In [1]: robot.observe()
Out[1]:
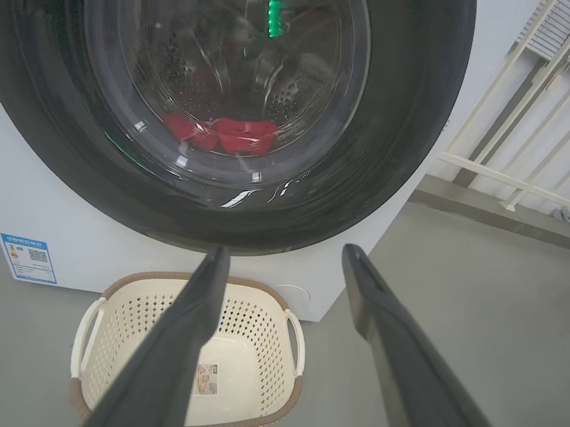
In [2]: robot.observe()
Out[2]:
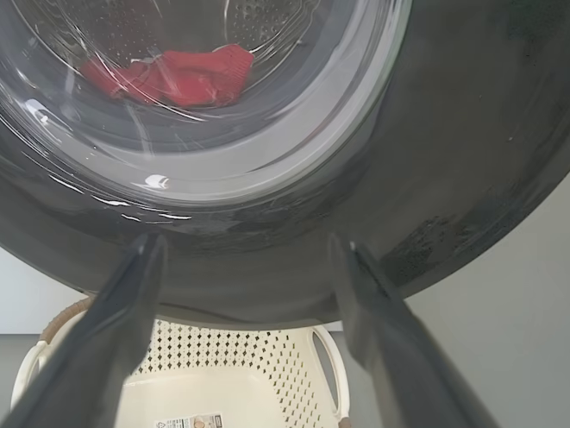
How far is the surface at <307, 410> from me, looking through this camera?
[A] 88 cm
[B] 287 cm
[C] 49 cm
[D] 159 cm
C
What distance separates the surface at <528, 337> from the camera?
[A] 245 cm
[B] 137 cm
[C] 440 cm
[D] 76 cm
D
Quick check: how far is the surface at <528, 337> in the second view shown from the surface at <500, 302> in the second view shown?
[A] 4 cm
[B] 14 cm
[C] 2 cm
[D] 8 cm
D
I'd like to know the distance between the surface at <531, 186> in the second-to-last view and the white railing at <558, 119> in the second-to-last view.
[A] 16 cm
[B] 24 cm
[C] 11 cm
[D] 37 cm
D
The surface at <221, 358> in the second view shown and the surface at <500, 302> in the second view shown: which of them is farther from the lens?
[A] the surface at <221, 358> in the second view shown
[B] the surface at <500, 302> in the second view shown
B
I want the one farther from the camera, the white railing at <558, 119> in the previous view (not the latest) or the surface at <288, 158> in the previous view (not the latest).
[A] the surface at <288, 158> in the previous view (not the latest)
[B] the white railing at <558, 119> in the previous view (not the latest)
B
